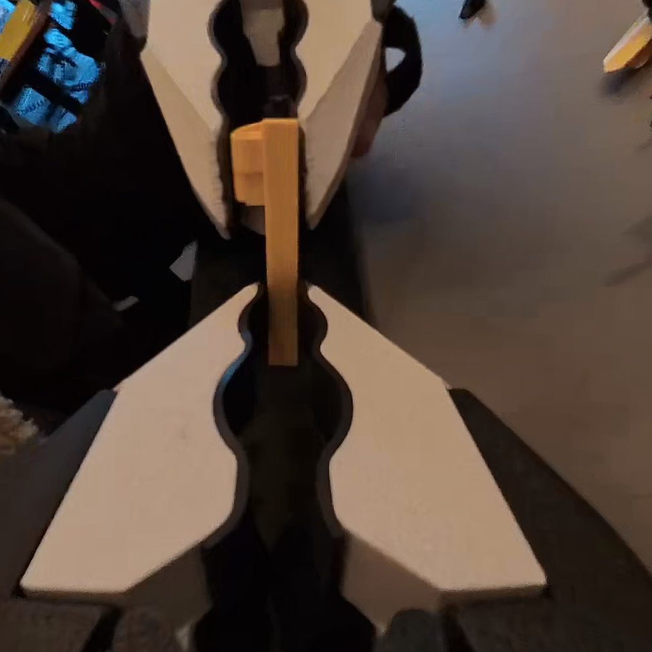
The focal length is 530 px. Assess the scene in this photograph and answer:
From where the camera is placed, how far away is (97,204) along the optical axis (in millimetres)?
348

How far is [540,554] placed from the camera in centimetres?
6.9

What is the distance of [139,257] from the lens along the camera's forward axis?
37.9 centimetres

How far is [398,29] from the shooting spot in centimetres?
21.8

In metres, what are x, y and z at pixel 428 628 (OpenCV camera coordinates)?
(0.011, 0.034, 0.059)

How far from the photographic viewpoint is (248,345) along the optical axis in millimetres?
106

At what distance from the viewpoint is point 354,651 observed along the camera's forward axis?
0.158 meters

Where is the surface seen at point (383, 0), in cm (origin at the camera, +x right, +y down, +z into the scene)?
(1.5, -9.1, 15.2)

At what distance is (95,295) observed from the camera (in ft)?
1.082

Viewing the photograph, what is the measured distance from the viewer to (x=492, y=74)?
258 millimetres

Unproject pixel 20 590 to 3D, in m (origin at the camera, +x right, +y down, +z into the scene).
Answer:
(-0.037, 0.032, 0.060)

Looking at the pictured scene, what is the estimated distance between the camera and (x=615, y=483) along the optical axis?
0.152m
